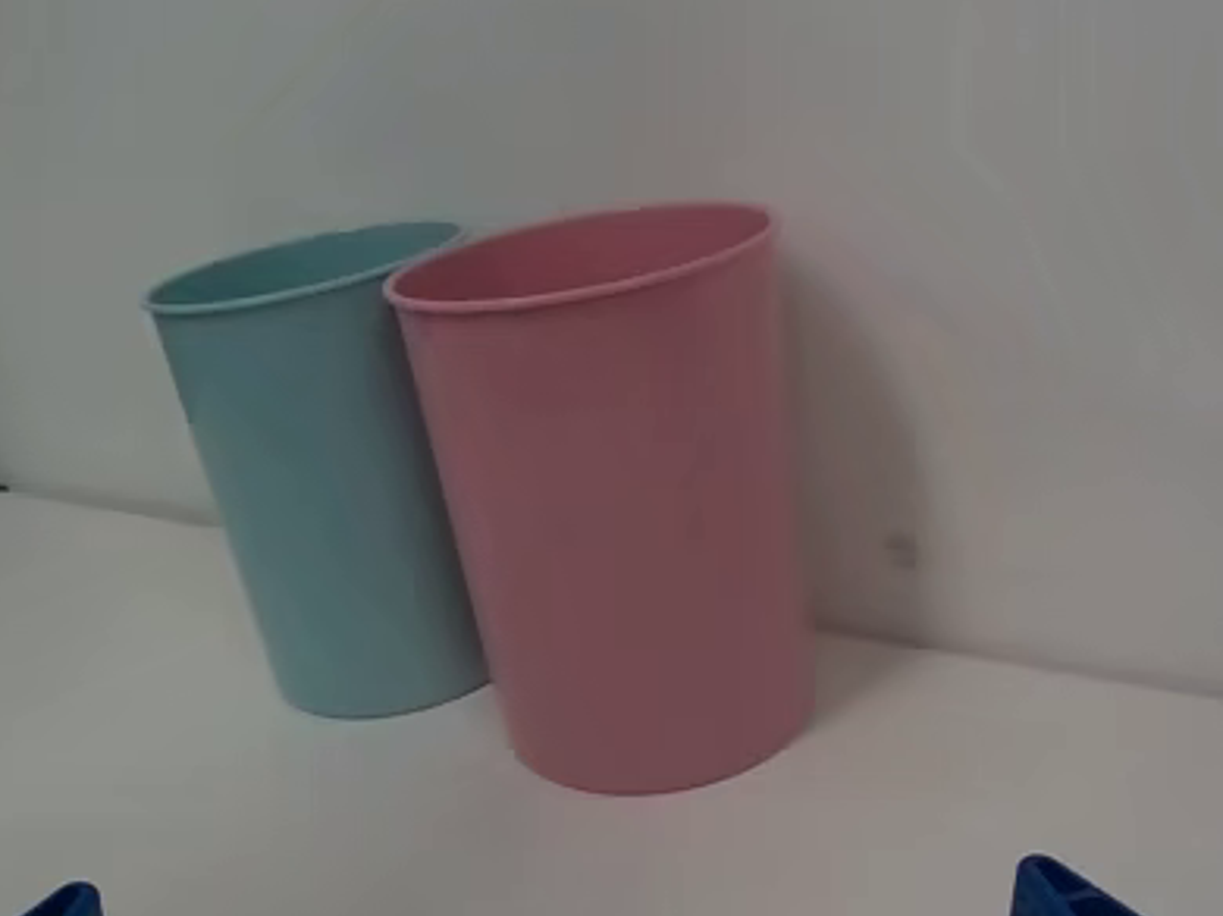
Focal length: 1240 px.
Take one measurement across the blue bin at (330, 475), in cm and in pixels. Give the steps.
Physical size ≈ 26.8 cm
Opposite edges: (299, 239), (368, 721)
Size in pixels = sqrt((368 - 299)^2 + (721 - 239)^2) = 487 px
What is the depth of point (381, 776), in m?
0.58
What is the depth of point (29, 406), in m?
1.04
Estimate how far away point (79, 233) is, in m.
0.89
